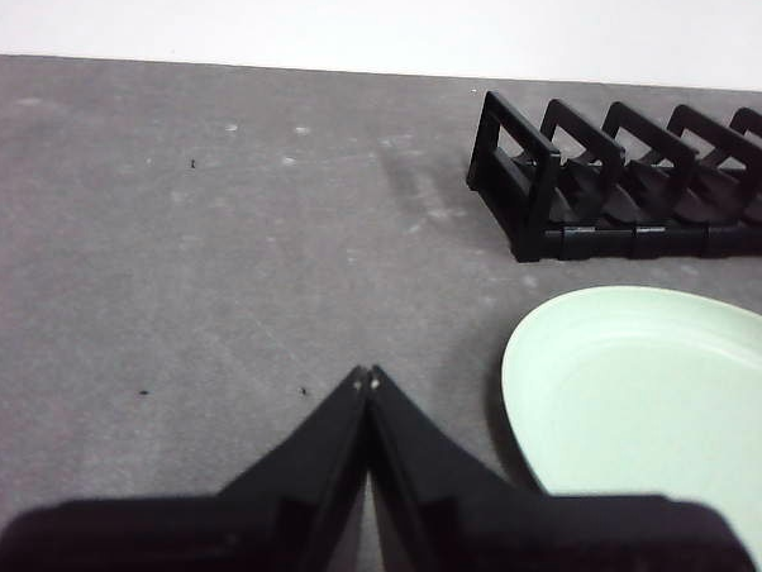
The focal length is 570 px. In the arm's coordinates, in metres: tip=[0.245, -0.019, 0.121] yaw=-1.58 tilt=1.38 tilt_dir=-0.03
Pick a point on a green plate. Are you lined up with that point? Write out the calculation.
Green plate: pixel (642, 401)
Where the gripper would land if it went straight down: below the picture
Error right in the picture ≈ 0.148 m
Error up in the picture ≈ 0.121 m
Picture right, in the arm's axes = (cos(yaw), sin(yaw)) = (cos(-1.58), sin(-1.58)) = (-0.009, -1.000)
Picture up, in the arm's axes = (-sin(yaw), cos(yaw)) = (1.000, -0.009)
Move = error right × picture right + error up × picture up = 0.148 × (-0.009, -1.000) + 0.121 × (1.000, -0.009) = (0.120, -0.149) m
New position = tip + move = (0.245, -0.019) + (0.120, -0.149) = (0.365, -0.168) m
Distance to move = √(0.120² + (-0.149)²) = 0.191 m
Lined up (within 0.02 m)? 0.191 ≥ 0.02, so no
